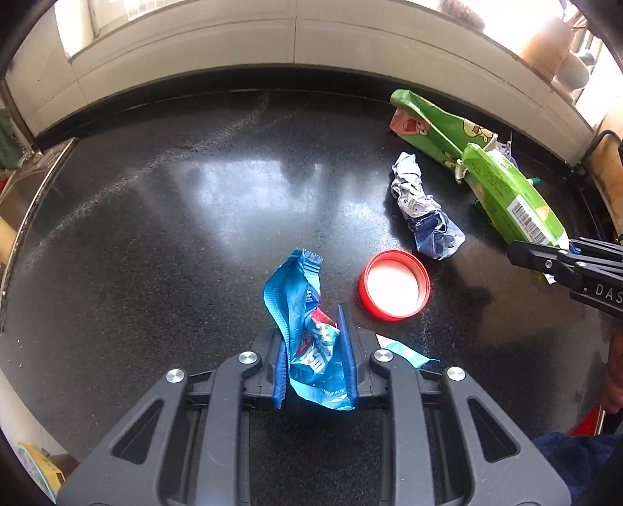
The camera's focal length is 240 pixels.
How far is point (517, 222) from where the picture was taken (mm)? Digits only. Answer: 123
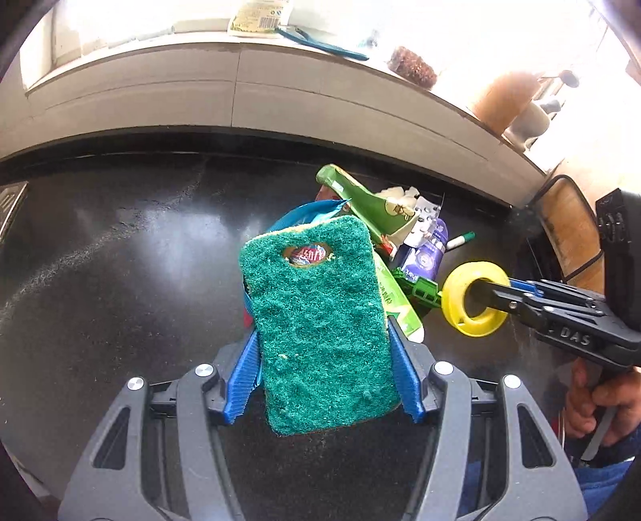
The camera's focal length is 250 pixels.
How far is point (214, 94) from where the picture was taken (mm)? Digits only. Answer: 253
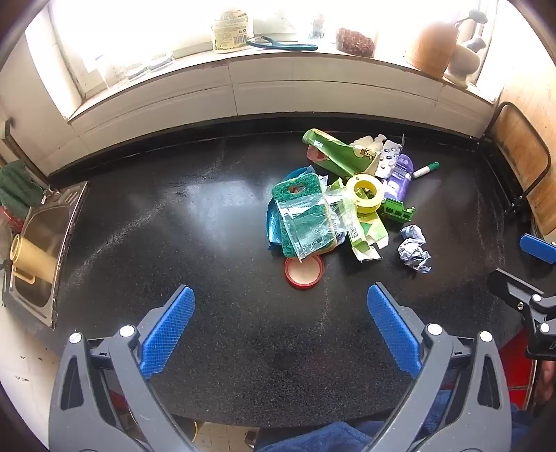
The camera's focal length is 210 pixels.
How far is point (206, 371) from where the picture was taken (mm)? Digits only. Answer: 221
